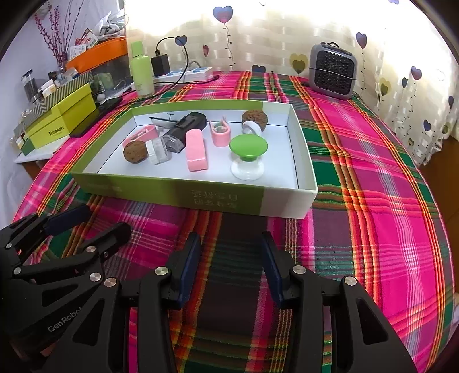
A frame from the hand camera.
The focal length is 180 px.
**Question:** distance from camera to the pink case @ column 195, row 150? Measure in inches. No need to be exact.
**Answer:** Around 6 in

**Question:** Quick check: the pink case @ column 195, row 150 wider than 2 in? Return a boolean.
**Answer:** False

**Question:** Report the depth value at the pink clip @ column 220, row 131. Measure in inches. No need to be exact.
**Answer:** Around 8 in

